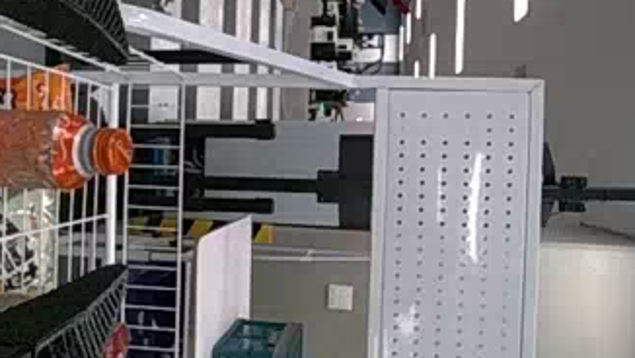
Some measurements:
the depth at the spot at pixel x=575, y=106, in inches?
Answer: About 115 in
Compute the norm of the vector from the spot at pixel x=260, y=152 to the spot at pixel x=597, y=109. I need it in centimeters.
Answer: About 210 cm
